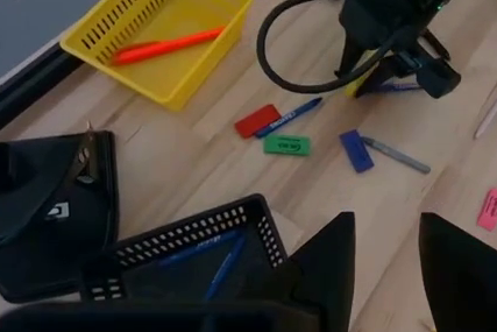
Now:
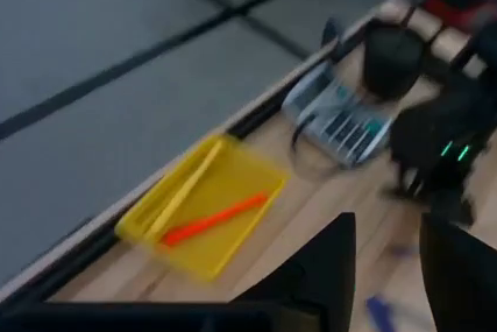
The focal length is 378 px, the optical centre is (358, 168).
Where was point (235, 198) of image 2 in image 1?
[199, 27]
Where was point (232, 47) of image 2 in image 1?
out of view
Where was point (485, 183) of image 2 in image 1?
[485, 20]
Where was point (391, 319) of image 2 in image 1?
[367, 153]
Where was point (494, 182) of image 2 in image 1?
[493, 20]
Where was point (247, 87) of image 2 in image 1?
out of view
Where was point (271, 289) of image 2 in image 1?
on the gripper
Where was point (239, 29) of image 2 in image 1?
out of view
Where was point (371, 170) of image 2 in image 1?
hidden
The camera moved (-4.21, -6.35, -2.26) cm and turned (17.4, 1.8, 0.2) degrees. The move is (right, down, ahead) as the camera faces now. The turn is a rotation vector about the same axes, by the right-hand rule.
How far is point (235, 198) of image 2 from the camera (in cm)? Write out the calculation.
In image 1: (199, 27)
Lens distortion: small
With the camera's turn undone = (199, 27) rotated by (-17.4, -1.8, -0.2) degrees = (195, 147)
Disparity in y = 147 - 198 = -51 px
Pixels from centre = 147 - 168 = -21 px
Depth = (focal length * move down - pixels from centre * move ahead) / disparity = (378 * (-6.35) - (-21) * (-2.26)) / (-51) = (-2400.3 - 47.46) / (-51) = -2447.76 / (-51) = 48.0 cm
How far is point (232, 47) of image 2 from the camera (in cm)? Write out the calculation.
In image 1: out of view, so can't triangulate
Depth: about 185.3 cm
